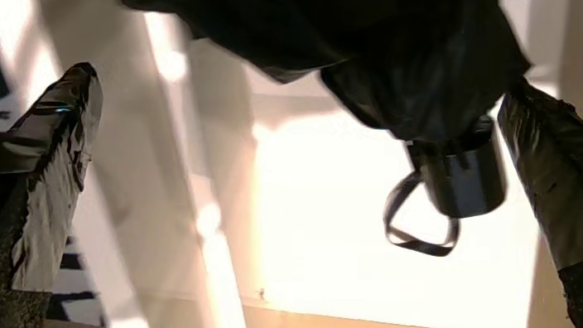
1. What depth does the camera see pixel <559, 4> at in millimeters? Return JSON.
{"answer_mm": 240}
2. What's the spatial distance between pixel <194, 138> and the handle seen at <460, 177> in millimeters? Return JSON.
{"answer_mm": 123}
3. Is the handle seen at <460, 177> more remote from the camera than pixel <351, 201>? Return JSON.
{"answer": false}
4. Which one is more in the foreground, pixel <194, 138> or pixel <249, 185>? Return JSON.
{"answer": "pixel <194, 138>"}
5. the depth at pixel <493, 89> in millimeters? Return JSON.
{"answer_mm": 224}
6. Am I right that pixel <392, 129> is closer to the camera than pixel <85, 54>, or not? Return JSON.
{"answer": false}
